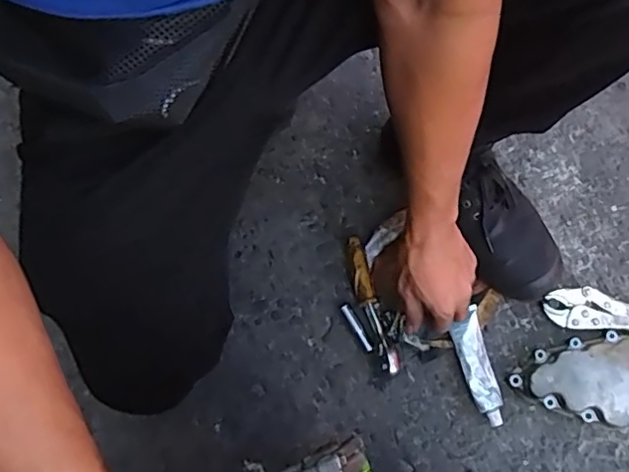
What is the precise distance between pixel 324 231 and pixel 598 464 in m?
0.432

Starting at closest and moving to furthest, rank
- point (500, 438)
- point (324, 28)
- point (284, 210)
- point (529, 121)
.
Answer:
point (324, 28) < point (529, 121) < point (500, 438) < point (284, 210)

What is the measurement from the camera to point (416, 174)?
0.487 m

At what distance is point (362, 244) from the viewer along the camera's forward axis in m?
0.743

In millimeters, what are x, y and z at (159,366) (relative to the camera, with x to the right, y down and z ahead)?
(-163, 139, 648)

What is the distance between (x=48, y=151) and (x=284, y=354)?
356 mm

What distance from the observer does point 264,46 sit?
46.0cm

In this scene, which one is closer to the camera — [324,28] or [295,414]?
[324,28]

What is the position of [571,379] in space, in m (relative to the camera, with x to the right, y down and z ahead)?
(0.293, 0.163, 0.639)

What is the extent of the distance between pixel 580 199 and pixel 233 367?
498 mm

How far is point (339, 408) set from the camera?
71.2 centimetres

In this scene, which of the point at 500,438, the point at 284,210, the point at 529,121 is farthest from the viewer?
the point at 284,210

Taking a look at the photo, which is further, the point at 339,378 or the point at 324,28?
the point at 339,378

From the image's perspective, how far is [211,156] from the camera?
0.545 m

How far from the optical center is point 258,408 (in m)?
0.723

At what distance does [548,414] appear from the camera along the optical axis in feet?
2.233

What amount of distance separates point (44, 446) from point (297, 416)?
0.408 m

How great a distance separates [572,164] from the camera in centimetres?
74.2

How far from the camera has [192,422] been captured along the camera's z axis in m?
0.730

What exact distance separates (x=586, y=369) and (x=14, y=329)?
0.570 meters

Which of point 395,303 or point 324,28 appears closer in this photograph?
point 324,28

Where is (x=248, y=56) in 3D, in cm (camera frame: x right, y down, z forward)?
(-5.2, -14.4, 46.2)

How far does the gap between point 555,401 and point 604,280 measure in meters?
0.172
